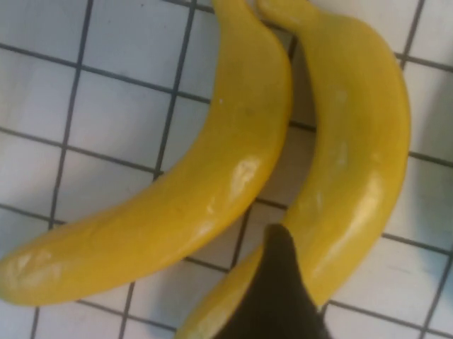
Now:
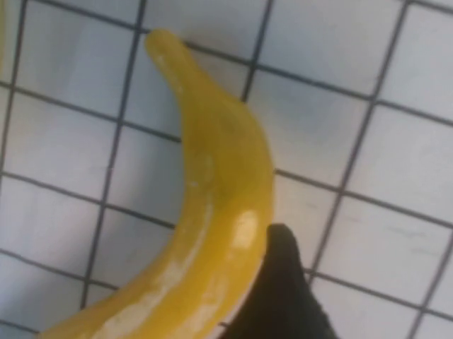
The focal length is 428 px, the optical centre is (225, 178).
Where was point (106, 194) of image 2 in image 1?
[53, 214]
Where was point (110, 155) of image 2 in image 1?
[54, 179]
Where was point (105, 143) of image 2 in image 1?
[49, 169]
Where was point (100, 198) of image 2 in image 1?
[47, 218]
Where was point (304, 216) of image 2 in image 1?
hidden
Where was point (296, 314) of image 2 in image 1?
on the gripper
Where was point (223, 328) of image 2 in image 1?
on the gripper
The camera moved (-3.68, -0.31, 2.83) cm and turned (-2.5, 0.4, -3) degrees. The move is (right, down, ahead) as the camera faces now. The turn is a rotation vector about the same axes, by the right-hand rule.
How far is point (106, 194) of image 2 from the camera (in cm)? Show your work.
In image 1: (53, 214)
Lens distortion: small
With the camera's turn undone = (53, 214) rotated by (2.5, -0.4, 3) degrees = (49, 186)
Parallax in x = 49 - 106 = -57 px
Pixels from centre = 49 - 225 = -176 px
Depth = (focal length * move right - pixels from centre * move ahead) / parallax = (428 * (-3.68) - (-176) * 2.83) / (-57) = (-1575.04 - (-498.08)) / (-57) = -1076.96 / (-57) = 18.9 cm
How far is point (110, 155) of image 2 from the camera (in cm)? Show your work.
In image 1: (54, 179)
Lens distortion: small
With the camera's turn undone = (54, 179) rotated by (2.5, -0.4, 3) degrees = (51, 151)
Parallax in x = 51 - 110 = -59 px
Pixels from centre = 51 - 225 = -174 px
Depth = (focal length * move right - pixels from centre * move ahead) / parallax = (428 * (-3.68) - (-174) * 2.83) / (-59) = (-1575.04 - (-492.42)) / (-59) = -1082.62 / (-59) = 18.3 cm
